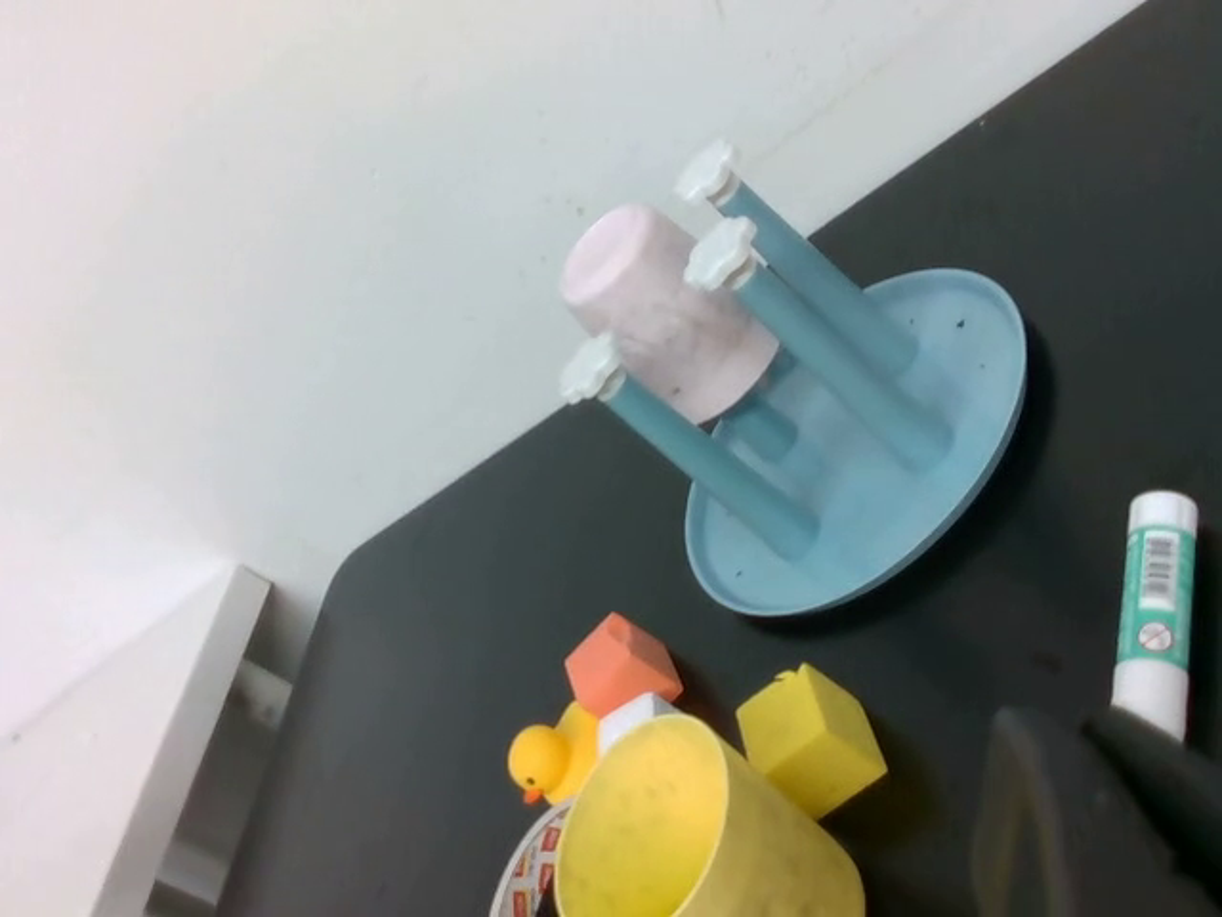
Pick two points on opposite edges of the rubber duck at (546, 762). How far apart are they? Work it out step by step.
True span: about 4.3 cm
Edges: (513, 780), (596, 737)
Span in pixels = sqrt((596 - 513)^2 + (780 - 737)^2) = 93 px
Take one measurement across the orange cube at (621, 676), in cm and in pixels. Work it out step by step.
True span: about 4.7 cm
Edges: (589, 709), (658, 640)
Span in pixels = sqrt((658 - 589)^2 + (709 - 640)^2) = 98 px
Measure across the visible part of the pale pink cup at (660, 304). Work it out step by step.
True span: about 9.8 cm
Edges: (587, 231), (746, 391)
Span in pixels = sqrt((746 - 587)^2 + (391 - 231)^2) = 226 px
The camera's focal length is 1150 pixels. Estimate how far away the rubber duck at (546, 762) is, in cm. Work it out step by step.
Distance = focal length * true span / span in pixels = 1150 * 4.3 / 93 = 53.2 cm
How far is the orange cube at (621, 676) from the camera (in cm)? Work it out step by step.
Distance = focal length * true span / span in pixels = 1150 * 4.7 / 98 = 55.2 cm
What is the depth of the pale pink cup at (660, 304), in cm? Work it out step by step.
Distance = focal length * true span / span in pixels = 1150 * 9.8 / 226 = 49.9 cm
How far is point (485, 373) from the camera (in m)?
0.831
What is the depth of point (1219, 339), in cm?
42.1
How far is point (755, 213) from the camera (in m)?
0.474
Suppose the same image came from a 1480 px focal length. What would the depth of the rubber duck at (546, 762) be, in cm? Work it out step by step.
Distance = focal length * true span / span in pixels = 1480 * 4.3 / 93 = 68.4 cm
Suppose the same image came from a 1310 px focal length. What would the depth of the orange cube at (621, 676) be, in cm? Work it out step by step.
Distance = focal length * true span / span in pixels = 1310 * 4.7 / 98 = 62.8 cm
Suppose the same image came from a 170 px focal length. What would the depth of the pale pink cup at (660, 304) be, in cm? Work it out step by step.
Distance = focal length * true span / span in pixels = 170 * 9.8 / 226 = 7.4 cm
